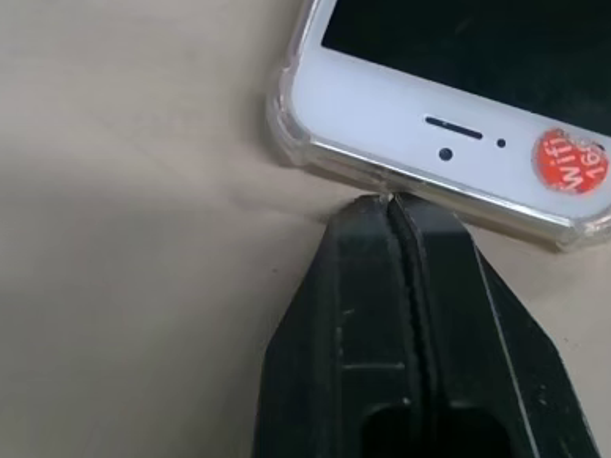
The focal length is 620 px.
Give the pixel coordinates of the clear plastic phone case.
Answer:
[285, 120]

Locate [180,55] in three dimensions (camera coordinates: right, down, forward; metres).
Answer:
(-0.022, -0.031, 0.110)

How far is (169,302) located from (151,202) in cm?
1.7

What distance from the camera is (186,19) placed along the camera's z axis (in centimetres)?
11.2

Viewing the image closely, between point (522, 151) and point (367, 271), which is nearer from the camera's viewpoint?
point (367, 271)

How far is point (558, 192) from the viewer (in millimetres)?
96

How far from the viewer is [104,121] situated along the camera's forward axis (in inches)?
4.18

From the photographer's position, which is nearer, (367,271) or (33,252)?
(367,271)

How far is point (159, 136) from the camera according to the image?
10.6cm

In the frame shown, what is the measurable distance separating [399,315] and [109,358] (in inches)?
1.93

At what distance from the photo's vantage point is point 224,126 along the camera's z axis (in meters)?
0.107

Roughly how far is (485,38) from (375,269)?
5.3 cm

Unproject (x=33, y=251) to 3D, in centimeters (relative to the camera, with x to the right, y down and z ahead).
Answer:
(-4.3, 0.3, 10.0)

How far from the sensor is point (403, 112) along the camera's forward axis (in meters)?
0.099

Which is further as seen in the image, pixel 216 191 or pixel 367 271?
pixel 216 191

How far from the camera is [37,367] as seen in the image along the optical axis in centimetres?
9.4

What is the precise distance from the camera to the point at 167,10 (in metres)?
0.112

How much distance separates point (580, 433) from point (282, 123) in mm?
62
